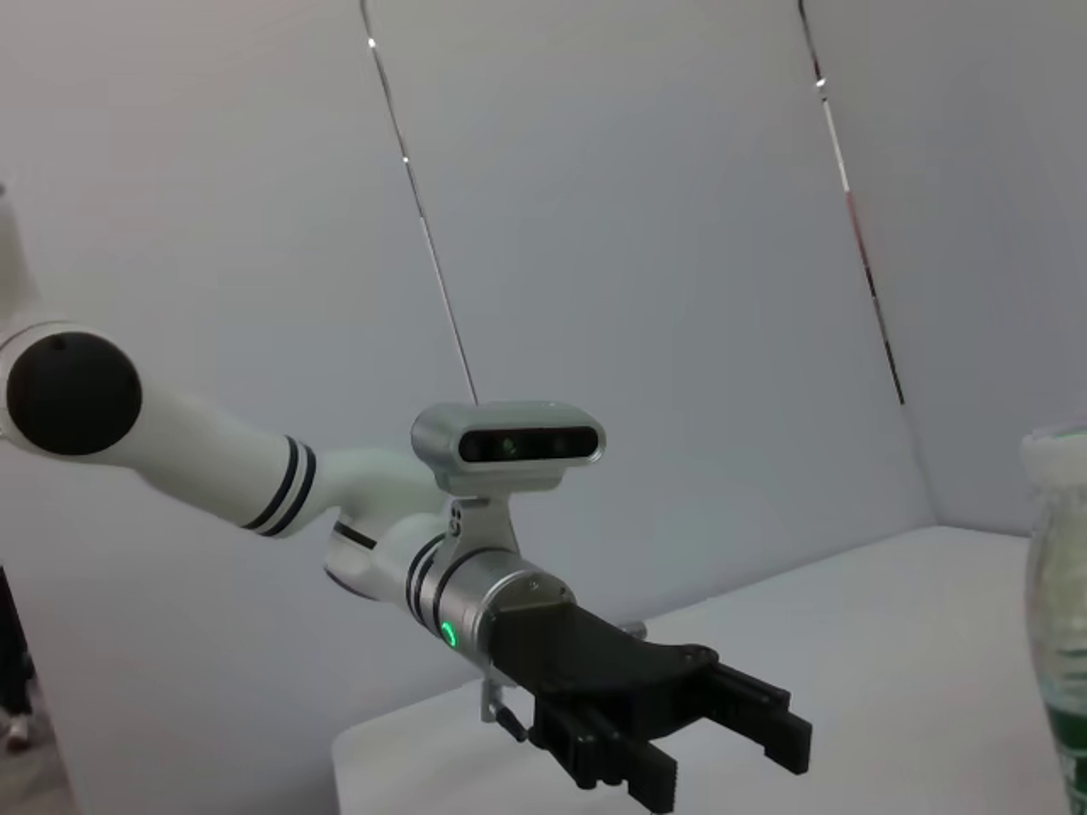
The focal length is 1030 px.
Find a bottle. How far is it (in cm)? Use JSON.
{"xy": [1055, 454], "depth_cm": 36.3}
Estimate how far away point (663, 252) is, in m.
0.96
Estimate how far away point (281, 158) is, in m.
0.88
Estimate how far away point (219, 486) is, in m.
0.55
